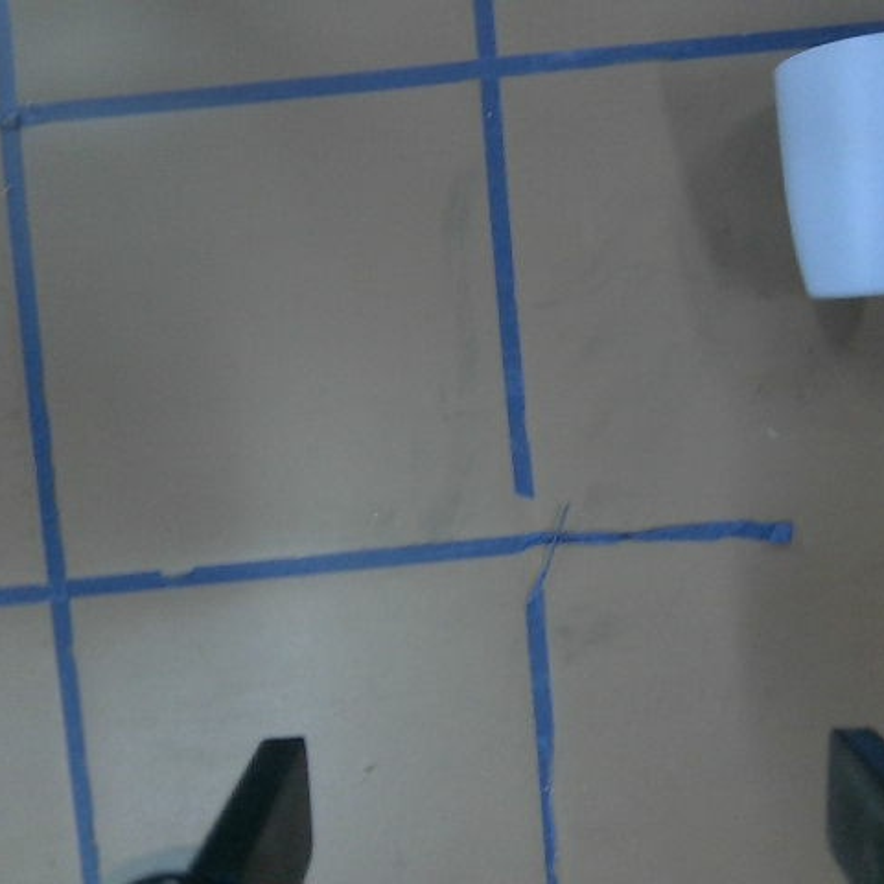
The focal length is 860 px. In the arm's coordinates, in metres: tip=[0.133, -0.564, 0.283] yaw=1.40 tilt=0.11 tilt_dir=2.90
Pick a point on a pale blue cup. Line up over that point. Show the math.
Pale blue cup: pixel (866, 102)
Where the gripper would land: (524, 561)
Gap right in the image ≈ 0.149 m
Gap up in the image ≈ 0.202 m
Image right, in the arm's axes = (cos(yaw), sin(yaw)) = (cos(1.40), sin(1.40)) = (0.170, 0.985)
Image up, in the arm's axes = (-sin(yaw), cos(yaw)) = (-0.985, 0.170)
Move = gap right × image right + gap up × image up = 0.149 × (0.170, 0.985) + 0.202 × (-0.985, 0.170) = (-0.174, 0.181) m
New position = tip + move = (0.133, -0.564) + (-0.174, 0.181) = (-0.041, -0.383) m
Distance to move = √((-0.174)² + 0.181²) = 0.251 m
Lined up before moving (within 0.02 m)? 0.251 ≥ 0.02, so no
